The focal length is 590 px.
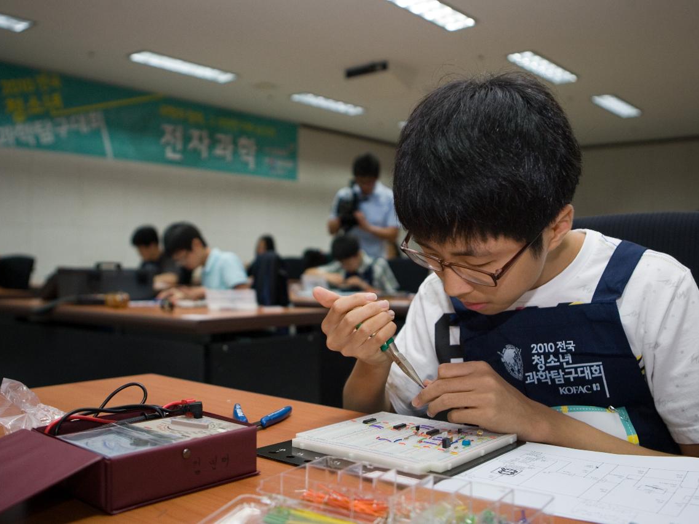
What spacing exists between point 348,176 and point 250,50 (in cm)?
359

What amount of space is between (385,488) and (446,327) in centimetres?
52

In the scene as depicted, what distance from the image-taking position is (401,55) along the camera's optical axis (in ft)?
16.6

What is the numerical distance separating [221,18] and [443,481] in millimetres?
4334

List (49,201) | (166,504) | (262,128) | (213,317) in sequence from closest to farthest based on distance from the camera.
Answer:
(166,504), (213,317), (49,201), (262,128)

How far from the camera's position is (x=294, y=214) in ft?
25.7

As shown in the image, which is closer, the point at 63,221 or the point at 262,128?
the point at 63,221

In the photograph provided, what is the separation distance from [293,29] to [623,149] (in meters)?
6.14

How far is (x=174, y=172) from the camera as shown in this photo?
653 centimetres

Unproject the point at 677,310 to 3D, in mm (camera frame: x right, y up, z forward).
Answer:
(469, -70, 841)

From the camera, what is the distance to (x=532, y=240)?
2.59ft

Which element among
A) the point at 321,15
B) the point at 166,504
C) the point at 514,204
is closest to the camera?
the point at 166,504

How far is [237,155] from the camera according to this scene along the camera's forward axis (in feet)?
22.8

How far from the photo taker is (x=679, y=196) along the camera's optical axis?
828 centimetres

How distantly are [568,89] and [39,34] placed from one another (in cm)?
479

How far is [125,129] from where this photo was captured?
5971 millimetres

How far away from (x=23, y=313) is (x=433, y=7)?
10.7 ft

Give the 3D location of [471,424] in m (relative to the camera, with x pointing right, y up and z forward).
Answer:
(0.16, -0.21, 0.78)

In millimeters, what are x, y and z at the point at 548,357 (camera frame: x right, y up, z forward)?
(299, -144, 885)

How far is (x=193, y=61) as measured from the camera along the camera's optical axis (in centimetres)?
518

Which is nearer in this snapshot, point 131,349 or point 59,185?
point 131,349

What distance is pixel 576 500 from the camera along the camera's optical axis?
56 centimetres

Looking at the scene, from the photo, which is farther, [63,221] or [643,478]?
[63,221]
